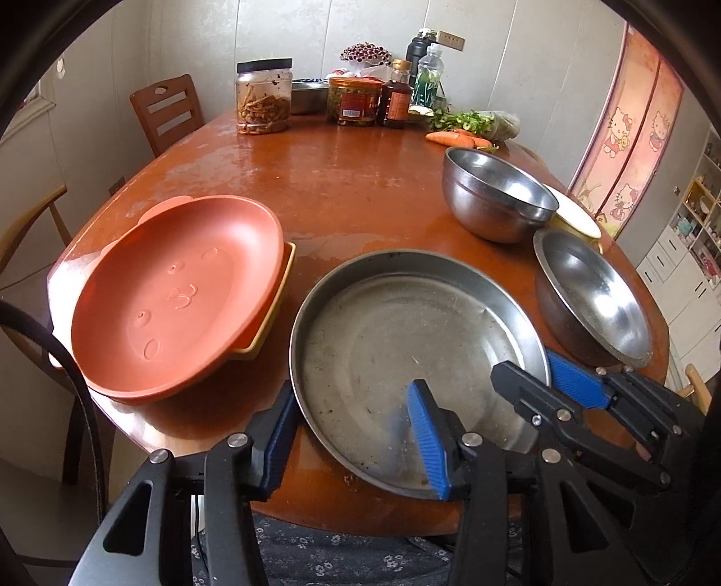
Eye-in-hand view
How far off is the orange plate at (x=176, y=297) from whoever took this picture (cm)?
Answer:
Around 14.5 cm.
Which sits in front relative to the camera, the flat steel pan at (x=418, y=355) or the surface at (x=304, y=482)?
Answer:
The surface at (x=304, y=482).
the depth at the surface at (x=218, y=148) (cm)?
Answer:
Around 33.1 cm.
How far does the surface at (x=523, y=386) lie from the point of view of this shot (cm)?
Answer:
Around 11.1 cm.
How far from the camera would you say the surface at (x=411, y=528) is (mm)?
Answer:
Around 95 mm.
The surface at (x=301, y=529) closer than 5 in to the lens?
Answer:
No.
